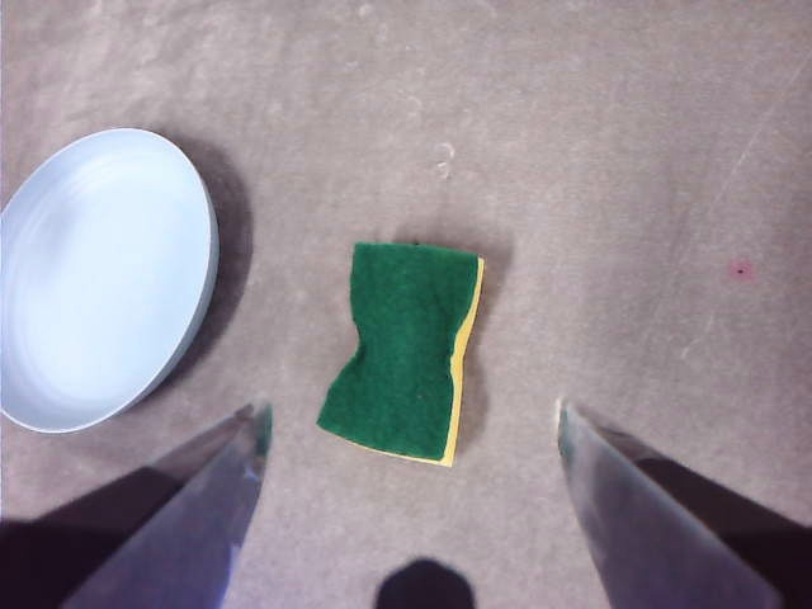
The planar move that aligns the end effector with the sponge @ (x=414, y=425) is 0.00 m left and 0.07 m down.
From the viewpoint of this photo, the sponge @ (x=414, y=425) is 0.26 m away.
